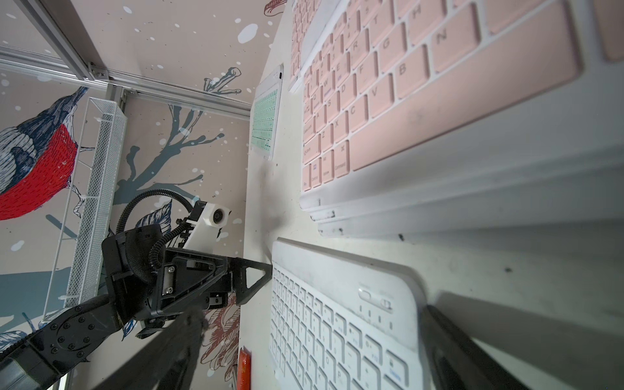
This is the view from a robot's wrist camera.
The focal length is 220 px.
the surface at x=266, y=154/the surface at x=358, y=326 closer to camera - the surface at x=358, y=326
the surface at x=91, y=43 distance from the surface at x=54, y=293 - 55 centimetres
the surface at x=91, y=43 depth estimate - 51 centimetres
d(the surface at x=266, y=154, the surface at x=87, y=319) - 31 centimetres
greater camera distance (the surface at x=497, y=270, the surface at x=302, y=300) - the surface at x=302, y=300
the surface at x=358, y=326 to the surface at x=302, y=300 straight line - 9 centimetres
